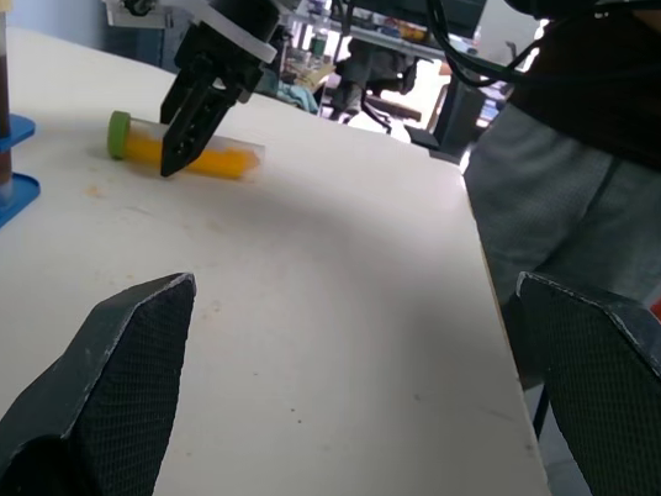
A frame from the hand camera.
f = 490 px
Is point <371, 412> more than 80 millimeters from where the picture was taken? yep
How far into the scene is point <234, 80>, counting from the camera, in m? 0.330 meters
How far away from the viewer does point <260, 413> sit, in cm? 19.4 centimeters
